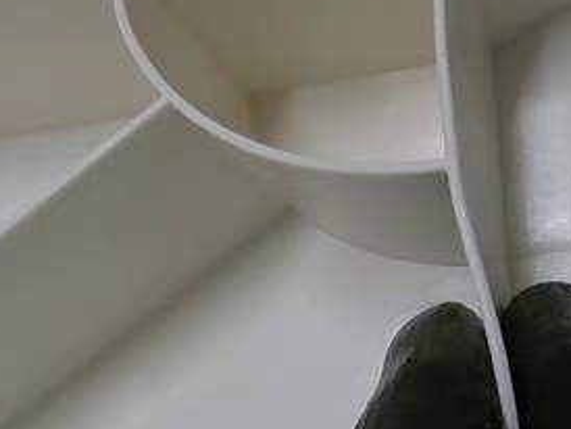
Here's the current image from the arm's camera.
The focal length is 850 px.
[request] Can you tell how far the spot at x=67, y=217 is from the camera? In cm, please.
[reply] 12.4 cm
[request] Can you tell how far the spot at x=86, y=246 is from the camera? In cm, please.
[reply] 12.9 cm
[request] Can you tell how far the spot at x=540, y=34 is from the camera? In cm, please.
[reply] 12.5 cm
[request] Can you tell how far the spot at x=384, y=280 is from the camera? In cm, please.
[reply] 12.9 cm
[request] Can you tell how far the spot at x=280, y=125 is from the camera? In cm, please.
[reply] 14.4 cm
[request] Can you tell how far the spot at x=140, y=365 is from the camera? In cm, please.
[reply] 14.4 cm
